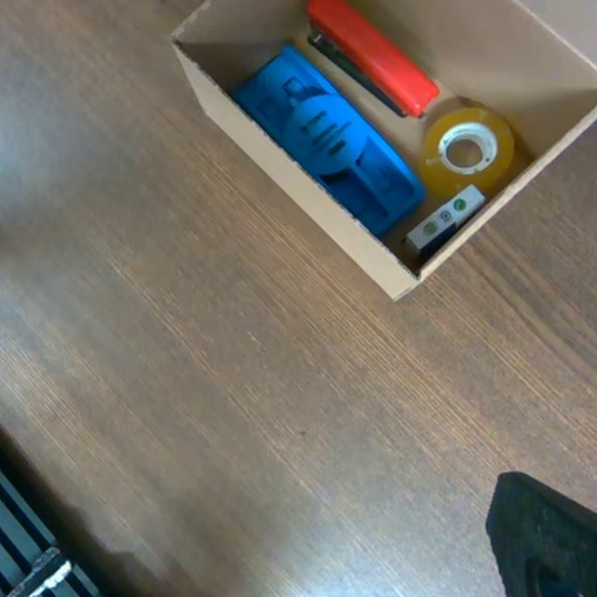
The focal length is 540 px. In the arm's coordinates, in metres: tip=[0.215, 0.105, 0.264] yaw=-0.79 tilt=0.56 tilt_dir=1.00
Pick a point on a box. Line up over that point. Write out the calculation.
Box: pixel (544, 58)
Spot straight below the gripper: (290, 394)
Offset right in the picture: about 0.138 m
Offset up in the picture: about 0.182 m
Picture right, in the arm's axes = (cos(yaw), sin(yaw)) = (cos(-0.79), sin(-0.79)) = (0.704, -0.710)
Picture up, in the arm's axes = (-sin(yaw), cos(yaw)) = (0.710, 0.704)
Move = offset right * picture right + offset up * picture up = 0.138 * (0.704, -0.710) + 0.182 * (0.710, 0.704) = (0.226, 0.030) m
New position = tip + move = (0.215, 0.105) + (0.226, 0.030) = (0.441, 0.135) m
Distance to move = sqrt(0.226^2 + 0.030^2) = 0.228 m
Lined up before the move (within 0.02 m)? 0.228 >= 0.02, so no
